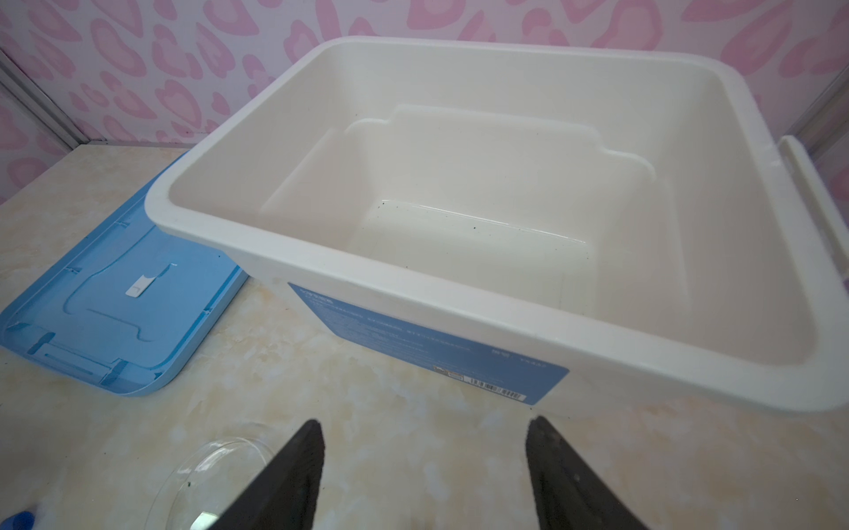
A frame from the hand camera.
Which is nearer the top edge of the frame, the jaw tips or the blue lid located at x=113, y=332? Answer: the blue lid located at x=113, y=332
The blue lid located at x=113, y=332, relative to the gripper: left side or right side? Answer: left
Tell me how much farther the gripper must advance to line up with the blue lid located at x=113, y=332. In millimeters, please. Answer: ~197 mm
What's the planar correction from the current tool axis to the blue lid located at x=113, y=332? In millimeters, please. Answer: left: 329 mm / down: 116 mm
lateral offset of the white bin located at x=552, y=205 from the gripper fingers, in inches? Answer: right: 5.6 in
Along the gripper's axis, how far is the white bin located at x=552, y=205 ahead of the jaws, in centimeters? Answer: ~24.8 cm
